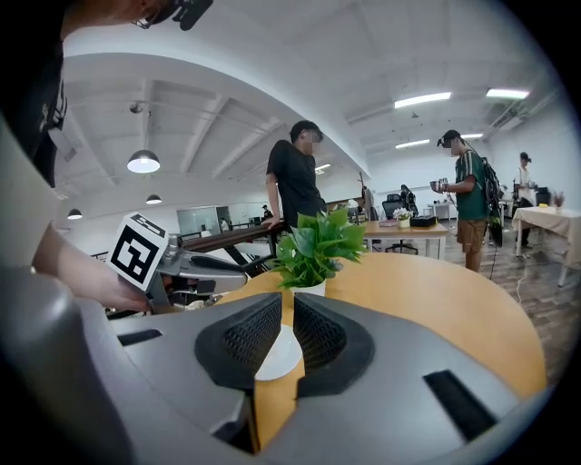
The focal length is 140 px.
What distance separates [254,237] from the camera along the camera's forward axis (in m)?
0.87

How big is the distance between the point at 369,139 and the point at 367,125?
101.8 cm

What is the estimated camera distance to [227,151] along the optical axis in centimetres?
435.2

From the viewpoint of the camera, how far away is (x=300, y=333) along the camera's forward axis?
0.09 m

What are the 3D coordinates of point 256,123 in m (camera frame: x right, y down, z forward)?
(-0.910, -2.920, 3.181)

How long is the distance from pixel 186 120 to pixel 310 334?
14.470ft

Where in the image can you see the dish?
(277, 356)

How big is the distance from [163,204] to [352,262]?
6681mm

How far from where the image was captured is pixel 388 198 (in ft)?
8.09

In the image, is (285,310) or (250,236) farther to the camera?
(250,236)

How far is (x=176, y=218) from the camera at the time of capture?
4838 millimetres

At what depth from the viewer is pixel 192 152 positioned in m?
3.63

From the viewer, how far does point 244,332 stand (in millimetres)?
61

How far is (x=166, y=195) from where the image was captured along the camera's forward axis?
4.48 metres

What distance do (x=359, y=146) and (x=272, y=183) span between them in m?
4.85

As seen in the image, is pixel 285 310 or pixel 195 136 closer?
pixel 285 310

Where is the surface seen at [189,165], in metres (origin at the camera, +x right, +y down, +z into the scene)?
(-3.929, -2.489, 4.412)

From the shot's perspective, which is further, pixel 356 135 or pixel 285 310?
pixel 356 135
